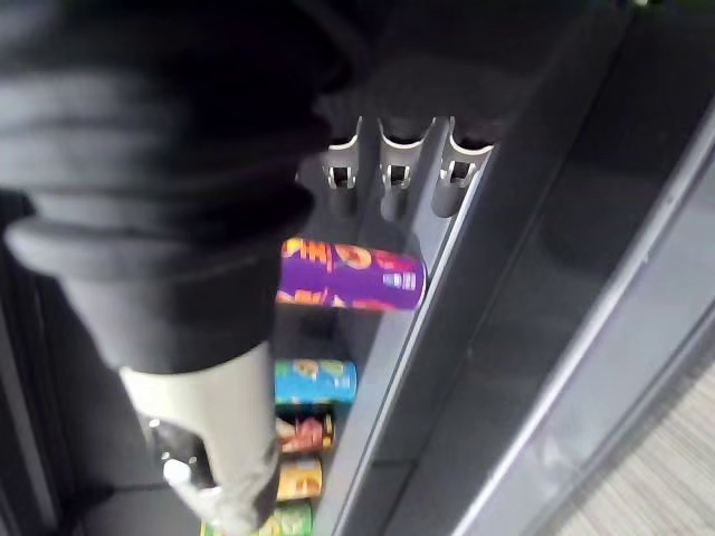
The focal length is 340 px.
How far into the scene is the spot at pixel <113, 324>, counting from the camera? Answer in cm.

6.6

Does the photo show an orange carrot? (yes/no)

no

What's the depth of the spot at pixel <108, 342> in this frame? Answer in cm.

6.9

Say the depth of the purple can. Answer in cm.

36.6

